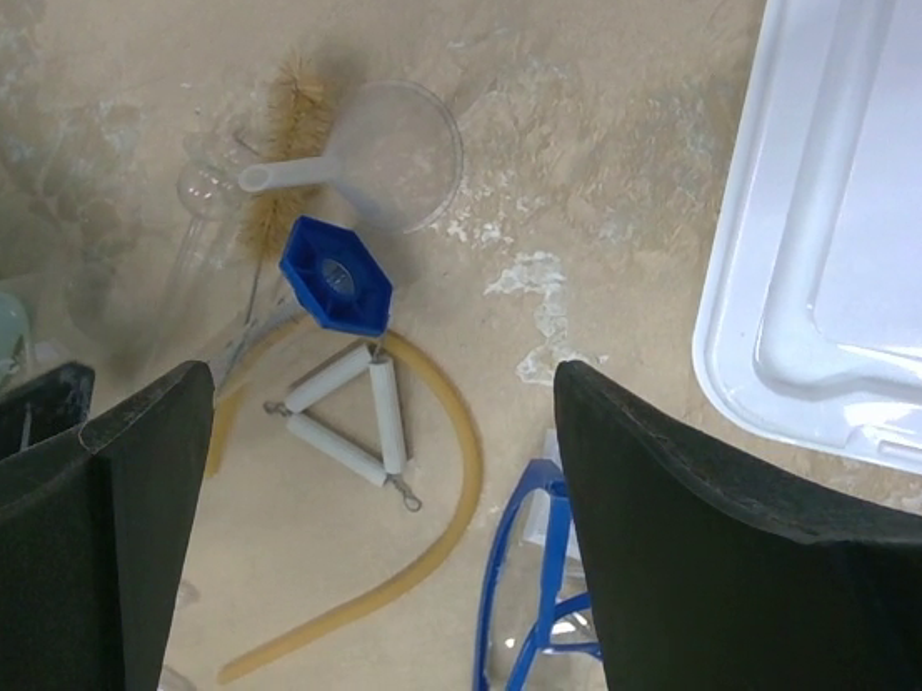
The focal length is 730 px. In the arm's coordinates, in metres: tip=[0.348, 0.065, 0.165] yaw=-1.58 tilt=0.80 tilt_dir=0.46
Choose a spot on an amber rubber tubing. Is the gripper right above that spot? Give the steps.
Amber rubber tubing: pixel (379, 598)
Going straight down, the gripper lands at: (551, 268)
Error right in the picture: about -0.080 m
Error up in the picture: about -0.173 m
Picture right, in the arm's axes = (cos(yaw), sin(yaw)) = (cos(-1.58), sin(-1.58)) = (-0.009, -1.000)
Picture up, in the arm's axes = (-sin(yaw), cos(yaw)) = (1.000, -0.009)
Move = error right * picture right + error up * picture up = -0.080 * (-0.009, -1.000) + (-0.173) * (1.000, -0.009) = (-0.172, 0.082) m
New position = tip + move = (0.348, 0.065) + (-0.172, 0.082) = (0.176, 0.147) m
Length of the move = sqrt((-0.172)^2 + 0.082^2) = 0.191 m
Lined up (within 0.02 m)? 0.191 >= 0.02, so no
